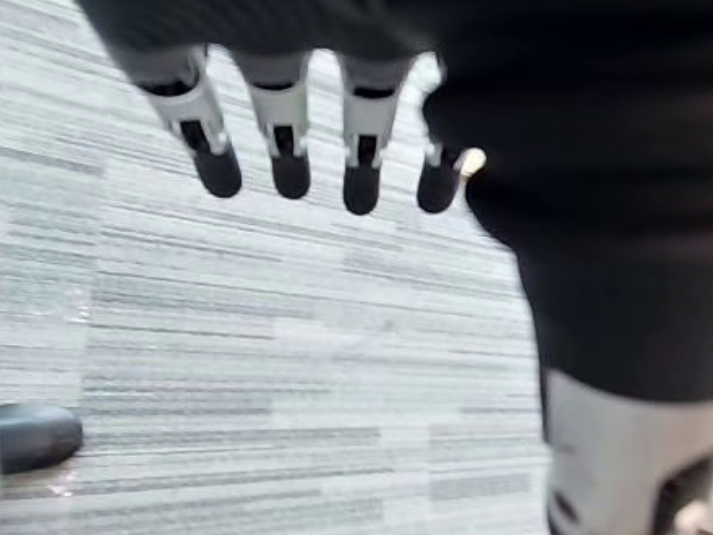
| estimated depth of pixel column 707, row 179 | 4.1 centimetres |
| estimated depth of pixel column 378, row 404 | 67.1 centimetres |
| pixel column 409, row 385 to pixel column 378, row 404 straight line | 5.7 centimetres |
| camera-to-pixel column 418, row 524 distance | 66.3 centimetres |
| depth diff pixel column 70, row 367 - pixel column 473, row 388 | -23.5 centimetres |
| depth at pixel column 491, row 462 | 73.6 centimetres |
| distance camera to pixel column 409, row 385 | 69.9 centimetres |
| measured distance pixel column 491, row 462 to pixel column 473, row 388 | 11.6 centimetres |
